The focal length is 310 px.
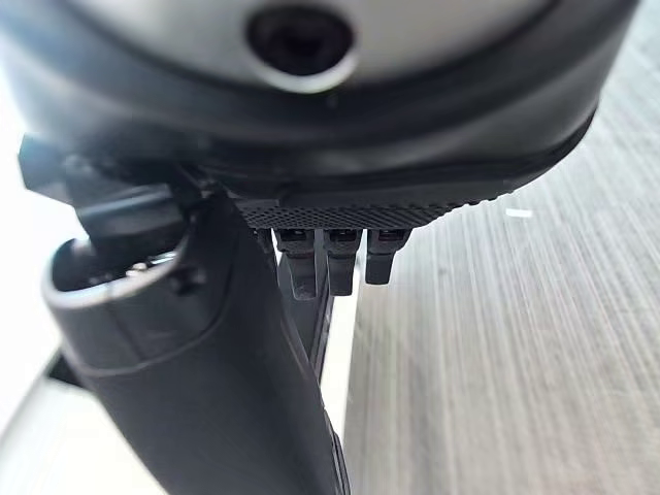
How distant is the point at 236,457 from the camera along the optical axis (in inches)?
2.42

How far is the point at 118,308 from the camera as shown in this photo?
0.154 feet

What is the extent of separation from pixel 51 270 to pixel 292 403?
0.049 meters

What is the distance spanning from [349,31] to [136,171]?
0.127 feet

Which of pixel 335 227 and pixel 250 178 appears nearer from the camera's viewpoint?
pixel 250 178

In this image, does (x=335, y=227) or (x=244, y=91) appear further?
(x=335, y=227)

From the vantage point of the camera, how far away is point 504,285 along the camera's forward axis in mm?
621

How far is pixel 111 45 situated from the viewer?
0.130ft

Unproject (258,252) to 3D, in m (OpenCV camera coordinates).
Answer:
(-0.015, -0.001, 0.063)

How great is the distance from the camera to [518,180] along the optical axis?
0.064 meters

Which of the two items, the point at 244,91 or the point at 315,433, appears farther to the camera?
the point at 315,433

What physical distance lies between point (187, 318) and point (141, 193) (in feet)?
0.070

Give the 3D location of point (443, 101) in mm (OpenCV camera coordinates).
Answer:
(18, -25, 50)

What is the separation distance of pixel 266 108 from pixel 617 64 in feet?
3.832

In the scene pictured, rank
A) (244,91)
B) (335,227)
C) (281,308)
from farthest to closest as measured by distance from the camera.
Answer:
(335,227) → (281,308) → (244,91)

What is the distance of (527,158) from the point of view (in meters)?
0.060

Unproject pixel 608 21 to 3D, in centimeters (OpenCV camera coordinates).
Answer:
(3.9, -3.3, 4.3)

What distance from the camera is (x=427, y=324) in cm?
61.8

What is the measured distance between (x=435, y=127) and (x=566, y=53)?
0.78 inches

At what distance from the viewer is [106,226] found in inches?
1.93

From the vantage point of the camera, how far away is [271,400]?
6.3 centimetres

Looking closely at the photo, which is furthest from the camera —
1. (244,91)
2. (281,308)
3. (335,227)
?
(335,227)

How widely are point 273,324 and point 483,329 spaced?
1.998 feet
